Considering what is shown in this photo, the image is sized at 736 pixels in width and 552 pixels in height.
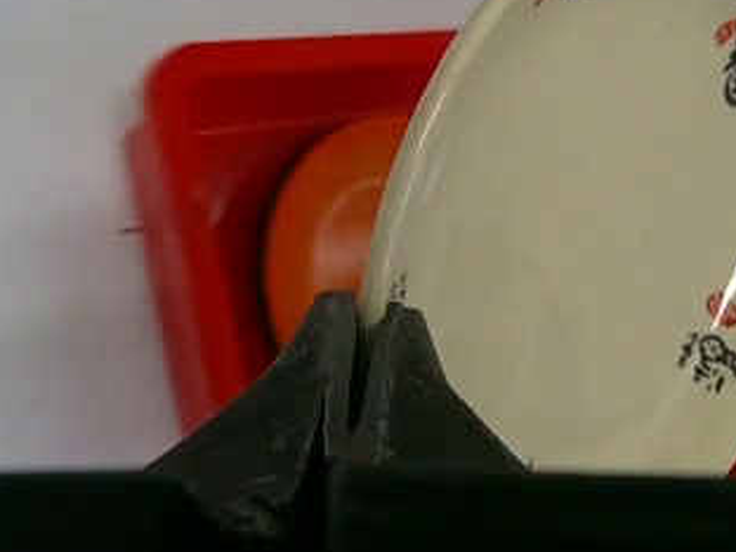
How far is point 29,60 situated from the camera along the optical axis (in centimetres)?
36.6

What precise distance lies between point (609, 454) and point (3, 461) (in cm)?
23.6

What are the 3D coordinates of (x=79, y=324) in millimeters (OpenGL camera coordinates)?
(-113, -19, -371)

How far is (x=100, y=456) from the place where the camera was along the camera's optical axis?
373 mm

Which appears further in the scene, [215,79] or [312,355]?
[215,79]

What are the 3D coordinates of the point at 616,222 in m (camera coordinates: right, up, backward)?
(0.053, 0.011, -0.196)

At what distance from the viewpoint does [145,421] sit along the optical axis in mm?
384

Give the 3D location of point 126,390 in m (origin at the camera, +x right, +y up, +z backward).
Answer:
(-0.097, -0.046, -0.380)

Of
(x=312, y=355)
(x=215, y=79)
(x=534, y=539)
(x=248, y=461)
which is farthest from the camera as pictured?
(x=215, y=79)

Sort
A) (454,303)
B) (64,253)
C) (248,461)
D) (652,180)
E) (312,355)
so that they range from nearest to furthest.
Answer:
(248,461), (312,355), (454,303), (652,180), (64,253)

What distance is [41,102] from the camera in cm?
36.7

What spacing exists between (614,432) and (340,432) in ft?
0.438

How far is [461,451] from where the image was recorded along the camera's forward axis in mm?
86

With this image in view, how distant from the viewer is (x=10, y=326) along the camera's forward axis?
35.6cm

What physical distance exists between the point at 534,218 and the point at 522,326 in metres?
0.023

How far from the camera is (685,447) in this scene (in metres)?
0.224

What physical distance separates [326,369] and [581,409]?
0.365 ft

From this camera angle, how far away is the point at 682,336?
0.221m

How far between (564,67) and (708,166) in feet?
0.191

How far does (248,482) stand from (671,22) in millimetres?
145

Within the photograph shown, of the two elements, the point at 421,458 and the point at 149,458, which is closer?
the point at 421,458

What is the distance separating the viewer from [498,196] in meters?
0.171
